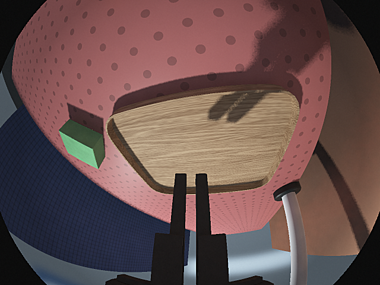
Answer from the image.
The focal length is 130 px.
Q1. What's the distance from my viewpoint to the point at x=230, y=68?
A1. I'd say 100 mm.

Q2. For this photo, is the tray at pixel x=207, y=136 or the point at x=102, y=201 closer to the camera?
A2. The tray at pixel x=207, y=136 is the nearer one.

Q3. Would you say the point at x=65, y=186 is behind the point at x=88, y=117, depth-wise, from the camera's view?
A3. Yes.

